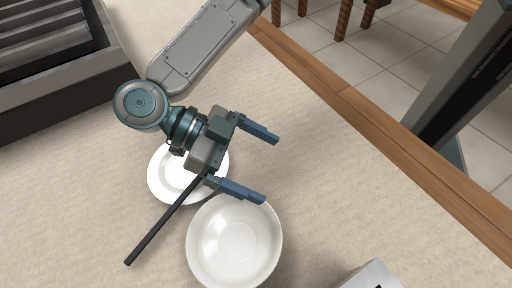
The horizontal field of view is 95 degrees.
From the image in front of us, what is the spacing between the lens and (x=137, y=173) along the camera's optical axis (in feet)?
1.698

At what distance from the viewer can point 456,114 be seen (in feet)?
2.691

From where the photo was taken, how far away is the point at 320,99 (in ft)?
1.950

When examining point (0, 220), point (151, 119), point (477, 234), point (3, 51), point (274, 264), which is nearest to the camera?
point (151, 119)

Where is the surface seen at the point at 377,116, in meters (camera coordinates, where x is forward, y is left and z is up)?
(0.561, -0.291, 0.066)

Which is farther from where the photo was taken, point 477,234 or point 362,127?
point 362,127

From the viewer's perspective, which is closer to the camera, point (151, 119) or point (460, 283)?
point (151, 119)

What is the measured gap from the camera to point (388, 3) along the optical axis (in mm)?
2237

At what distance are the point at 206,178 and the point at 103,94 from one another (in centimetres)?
47.7

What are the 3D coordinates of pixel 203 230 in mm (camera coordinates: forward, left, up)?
(420, 94, -155)

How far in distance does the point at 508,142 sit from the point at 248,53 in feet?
5.347

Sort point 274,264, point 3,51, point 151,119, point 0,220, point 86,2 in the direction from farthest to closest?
point 86,2 > point 3,51 > point 0,220 > point 274,264 > point 151,119

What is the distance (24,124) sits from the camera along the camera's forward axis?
0.570m

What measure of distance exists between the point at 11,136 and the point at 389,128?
90.8 cm

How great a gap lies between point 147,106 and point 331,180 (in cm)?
36.0

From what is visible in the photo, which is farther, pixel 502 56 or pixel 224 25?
pixel 502 56

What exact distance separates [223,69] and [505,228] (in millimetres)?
704

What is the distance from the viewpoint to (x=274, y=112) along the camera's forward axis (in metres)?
0.583

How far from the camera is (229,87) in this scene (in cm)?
64.6

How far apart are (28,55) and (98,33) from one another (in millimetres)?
197

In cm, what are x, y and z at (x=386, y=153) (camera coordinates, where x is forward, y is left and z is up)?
(50.4, -28.2, -2.1)

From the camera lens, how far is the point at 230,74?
26.58 inches

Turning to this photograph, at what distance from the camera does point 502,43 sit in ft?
1.969
